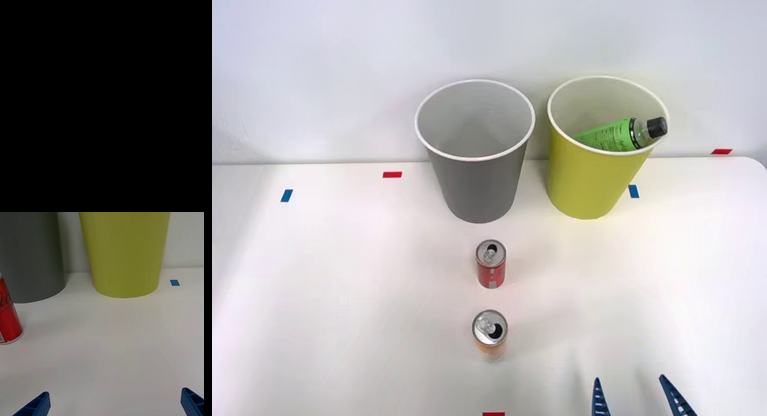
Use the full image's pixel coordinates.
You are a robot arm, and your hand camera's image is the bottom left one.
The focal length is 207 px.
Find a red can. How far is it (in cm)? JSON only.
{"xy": [3, 308], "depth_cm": 31.0}
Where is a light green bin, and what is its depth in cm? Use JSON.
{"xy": [125, 231], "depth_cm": 36.3}
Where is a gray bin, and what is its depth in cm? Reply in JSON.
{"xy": [24, 236], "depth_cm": 37.8}
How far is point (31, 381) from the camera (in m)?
0.271
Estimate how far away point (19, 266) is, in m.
0.405
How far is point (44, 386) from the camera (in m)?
0.263
